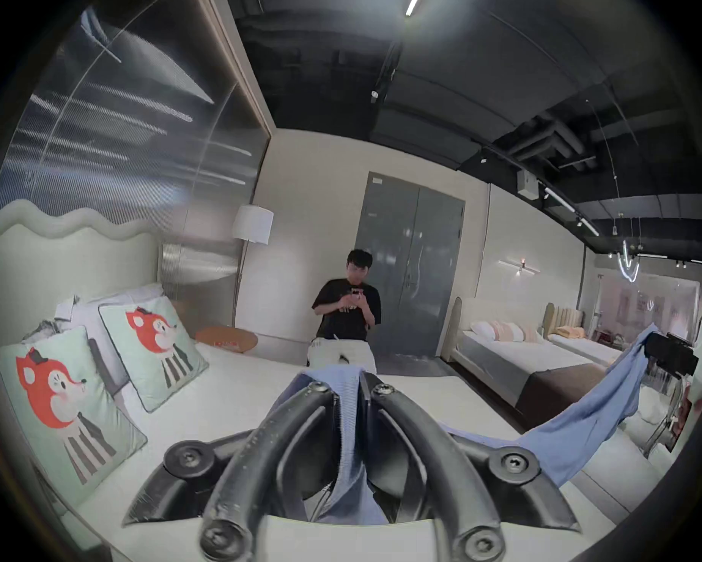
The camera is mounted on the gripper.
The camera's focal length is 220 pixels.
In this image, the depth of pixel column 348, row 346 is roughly 1.42 metres.
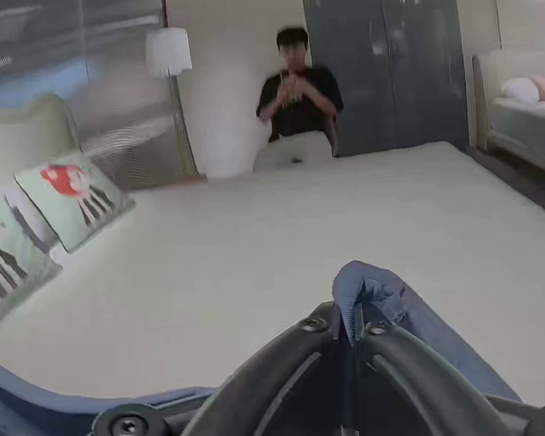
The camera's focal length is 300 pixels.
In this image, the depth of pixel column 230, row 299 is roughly 0.61 metres.
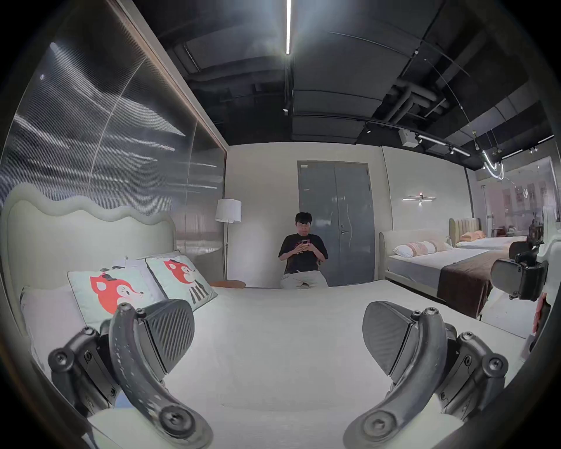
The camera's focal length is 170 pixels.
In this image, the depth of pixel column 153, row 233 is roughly 1.10 metres.
